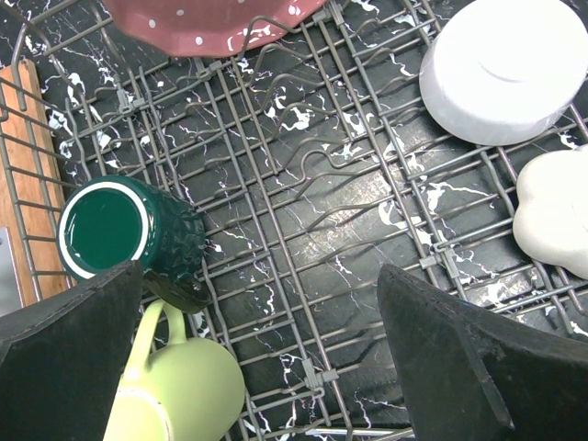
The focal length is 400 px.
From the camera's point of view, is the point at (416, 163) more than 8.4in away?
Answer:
yep
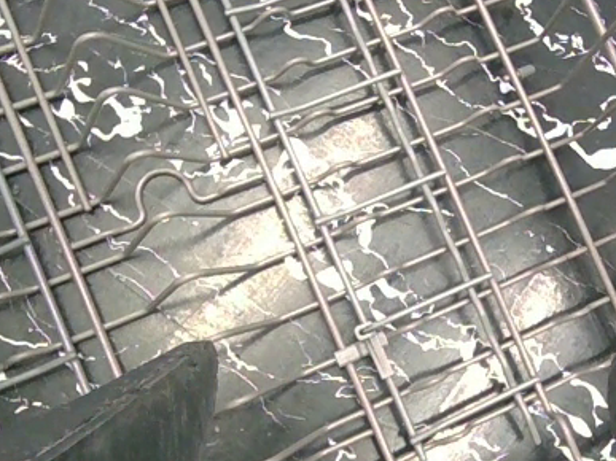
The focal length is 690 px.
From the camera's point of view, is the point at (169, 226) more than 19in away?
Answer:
nope
